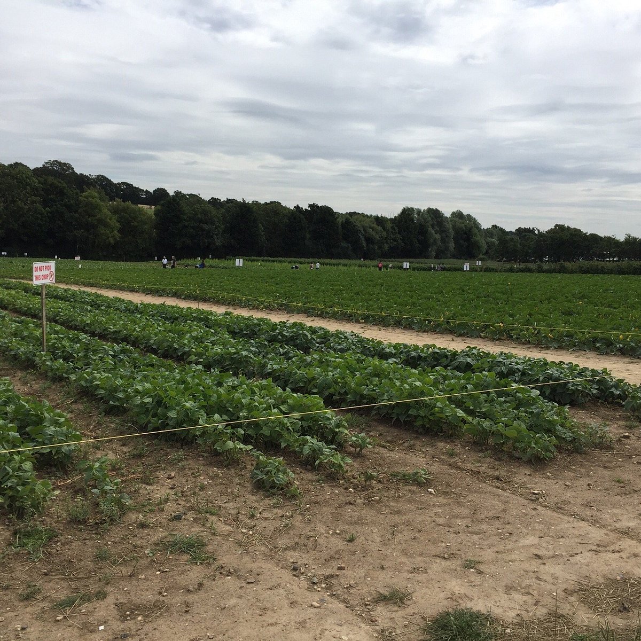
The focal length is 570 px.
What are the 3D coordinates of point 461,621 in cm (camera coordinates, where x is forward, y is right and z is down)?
(348, 87, 185)

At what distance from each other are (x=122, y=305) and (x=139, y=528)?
16.8 m

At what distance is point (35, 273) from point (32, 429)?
664 centimetres

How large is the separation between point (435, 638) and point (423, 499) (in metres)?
2.05

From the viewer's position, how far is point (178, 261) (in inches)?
2672

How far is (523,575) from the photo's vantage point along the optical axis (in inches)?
161

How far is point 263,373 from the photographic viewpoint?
383 inches

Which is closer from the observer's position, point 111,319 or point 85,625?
point 85,625

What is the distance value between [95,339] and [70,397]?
363 centimetres

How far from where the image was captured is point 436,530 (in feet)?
15.8

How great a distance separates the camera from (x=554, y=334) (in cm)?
1516

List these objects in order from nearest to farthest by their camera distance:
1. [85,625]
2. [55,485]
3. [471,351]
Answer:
1. [85,625]
2. [55,485]
3. [471,351]

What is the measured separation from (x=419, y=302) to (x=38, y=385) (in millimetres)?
15623

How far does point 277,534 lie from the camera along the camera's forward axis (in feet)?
15.4

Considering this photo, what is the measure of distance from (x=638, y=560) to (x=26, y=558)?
466cm

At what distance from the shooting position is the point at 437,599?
3791 mm

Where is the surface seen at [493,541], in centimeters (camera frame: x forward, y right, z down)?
(461, 141, 180)

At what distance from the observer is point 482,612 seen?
362 cm

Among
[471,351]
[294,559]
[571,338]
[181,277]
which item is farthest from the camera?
[181,277]

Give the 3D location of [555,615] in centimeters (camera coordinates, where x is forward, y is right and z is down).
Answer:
(362, 150, 188)

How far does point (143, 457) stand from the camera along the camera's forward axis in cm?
635

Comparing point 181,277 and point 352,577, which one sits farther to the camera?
point 181,277
